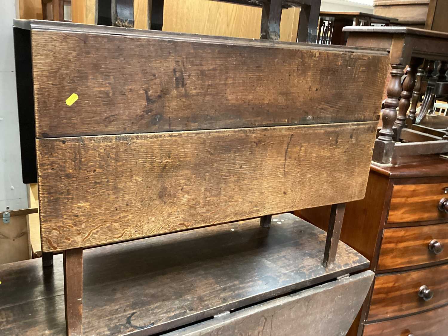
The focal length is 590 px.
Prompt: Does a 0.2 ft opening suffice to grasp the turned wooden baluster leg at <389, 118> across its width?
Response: yep

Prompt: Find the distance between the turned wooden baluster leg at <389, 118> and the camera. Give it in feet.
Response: 7.0 ft

